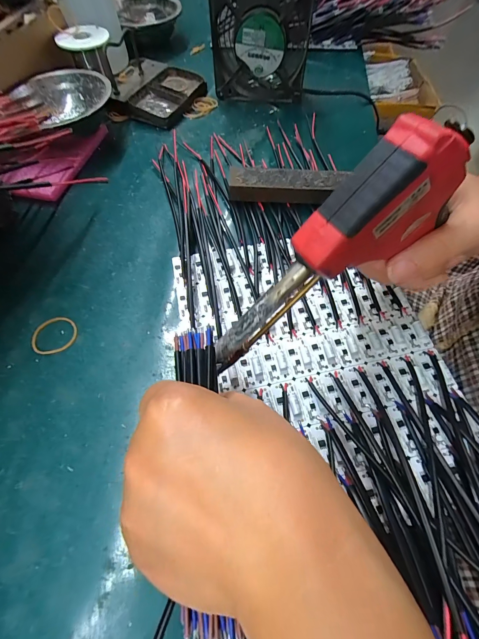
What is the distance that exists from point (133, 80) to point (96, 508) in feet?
1.660

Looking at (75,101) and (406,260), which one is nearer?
(406,260)

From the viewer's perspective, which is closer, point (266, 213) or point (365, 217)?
point (365, 217)

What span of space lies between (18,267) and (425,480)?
38.4 cm

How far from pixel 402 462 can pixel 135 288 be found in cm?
25.1

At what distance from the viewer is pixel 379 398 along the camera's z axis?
0.723 ft

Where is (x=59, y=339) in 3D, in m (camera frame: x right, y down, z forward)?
(-0.150, 0.017, 0.245)

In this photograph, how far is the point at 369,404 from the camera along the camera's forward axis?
21.7 centimetres

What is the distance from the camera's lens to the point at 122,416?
0.709 feet

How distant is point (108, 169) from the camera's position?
1.188 feet

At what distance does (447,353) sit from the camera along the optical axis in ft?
0.999

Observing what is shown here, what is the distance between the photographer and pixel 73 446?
206 mm

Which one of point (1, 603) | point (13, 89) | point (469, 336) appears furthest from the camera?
point (13, 89)

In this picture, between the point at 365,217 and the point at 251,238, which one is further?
the point at 251,238

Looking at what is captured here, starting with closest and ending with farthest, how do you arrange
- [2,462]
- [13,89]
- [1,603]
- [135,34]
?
[1,603]
[2,462]
[13,89]
[135,34]

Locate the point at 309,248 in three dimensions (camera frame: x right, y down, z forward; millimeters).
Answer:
(36, -37, 152)

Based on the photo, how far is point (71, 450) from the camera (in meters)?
0.205

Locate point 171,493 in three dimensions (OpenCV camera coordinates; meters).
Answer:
(-0.026, 0.066, 0.112)

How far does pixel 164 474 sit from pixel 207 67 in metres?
0.631

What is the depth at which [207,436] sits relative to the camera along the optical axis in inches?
4.56

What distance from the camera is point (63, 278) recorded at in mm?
276

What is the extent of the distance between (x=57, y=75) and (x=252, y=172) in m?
0.297

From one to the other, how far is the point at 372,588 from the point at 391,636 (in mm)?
10
